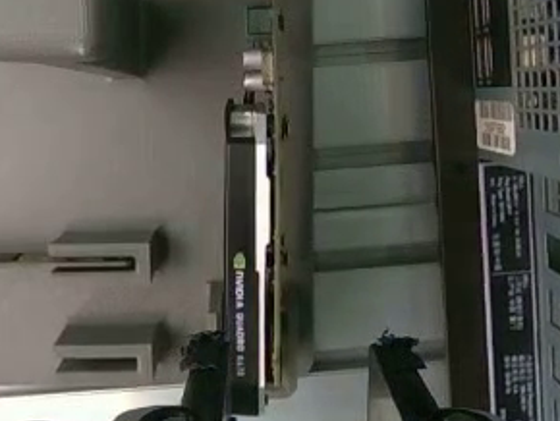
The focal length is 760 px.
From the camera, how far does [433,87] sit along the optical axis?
0.28 m

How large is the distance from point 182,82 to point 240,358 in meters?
0.11

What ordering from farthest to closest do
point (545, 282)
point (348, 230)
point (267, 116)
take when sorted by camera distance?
point (348, 230) → point (545, 282) → point (267, 116)

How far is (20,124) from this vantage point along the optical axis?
28.0cm

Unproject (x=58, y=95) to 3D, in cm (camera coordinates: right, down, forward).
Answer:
(-8.2, -4.3, 27.9)

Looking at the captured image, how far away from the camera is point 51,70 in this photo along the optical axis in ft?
0.91

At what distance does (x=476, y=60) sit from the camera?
26.8 centimetres

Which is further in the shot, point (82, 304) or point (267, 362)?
point (82, 304)

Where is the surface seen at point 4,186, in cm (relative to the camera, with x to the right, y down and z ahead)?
(-10.3, -0.9, 28.3)

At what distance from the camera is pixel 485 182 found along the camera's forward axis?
279 mm

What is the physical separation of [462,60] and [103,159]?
0.449 feet

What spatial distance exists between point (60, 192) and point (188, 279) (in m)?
0.06

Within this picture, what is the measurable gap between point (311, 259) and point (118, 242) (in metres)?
0.08

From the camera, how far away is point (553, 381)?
281mm

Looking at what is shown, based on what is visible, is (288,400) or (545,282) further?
(288,400)

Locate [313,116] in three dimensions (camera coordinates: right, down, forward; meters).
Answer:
(0.013, -0.036, 0.291)

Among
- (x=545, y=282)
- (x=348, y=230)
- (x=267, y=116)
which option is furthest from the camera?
(x=348, y=230)

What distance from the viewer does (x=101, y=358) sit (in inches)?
10.86

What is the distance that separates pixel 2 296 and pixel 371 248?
0.466ft

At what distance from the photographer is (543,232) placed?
0.900 ft

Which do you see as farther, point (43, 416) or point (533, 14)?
point (43, 416)

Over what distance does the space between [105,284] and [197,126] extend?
0.227 ft

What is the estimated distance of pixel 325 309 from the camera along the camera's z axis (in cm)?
30.4
